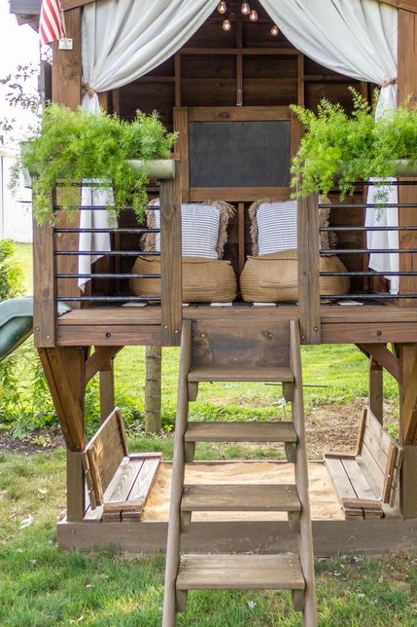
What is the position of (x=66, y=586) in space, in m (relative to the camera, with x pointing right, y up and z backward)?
(-0.81, -1.56, -4.26)

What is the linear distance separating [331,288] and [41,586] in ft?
8.66

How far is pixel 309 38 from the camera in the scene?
434 cm

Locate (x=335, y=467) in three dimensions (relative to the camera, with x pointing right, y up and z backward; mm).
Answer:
(1033, -1232, -5756)

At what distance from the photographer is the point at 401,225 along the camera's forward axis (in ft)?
14.2

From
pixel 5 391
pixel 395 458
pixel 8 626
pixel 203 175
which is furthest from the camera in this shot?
pixel 5 391

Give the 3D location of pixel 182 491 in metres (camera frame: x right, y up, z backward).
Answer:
(-0.12, -0.83, -3.40)

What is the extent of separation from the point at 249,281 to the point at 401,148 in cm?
169

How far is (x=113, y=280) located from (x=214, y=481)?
1.80 m

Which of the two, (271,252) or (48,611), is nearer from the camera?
(48,611)

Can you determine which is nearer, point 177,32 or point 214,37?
point 177,32

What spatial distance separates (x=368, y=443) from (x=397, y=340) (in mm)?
2025

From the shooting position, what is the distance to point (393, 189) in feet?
14.0

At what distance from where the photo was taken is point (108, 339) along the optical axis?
406 cm

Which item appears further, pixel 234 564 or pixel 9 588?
pixel 9 588

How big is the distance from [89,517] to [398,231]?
2.76 metres

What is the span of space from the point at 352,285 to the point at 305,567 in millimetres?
3154

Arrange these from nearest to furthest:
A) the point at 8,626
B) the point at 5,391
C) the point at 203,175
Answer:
the point at 8,626, the point at 203,175, the point at 5,391

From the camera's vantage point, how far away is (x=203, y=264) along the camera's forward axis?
4873mm

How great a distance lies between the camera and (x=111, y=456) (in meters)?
5.63

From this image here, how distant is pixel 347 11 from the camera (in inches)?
167

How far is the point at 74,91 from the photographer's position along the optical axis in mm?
4299

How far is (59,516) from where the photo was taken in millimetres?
5375
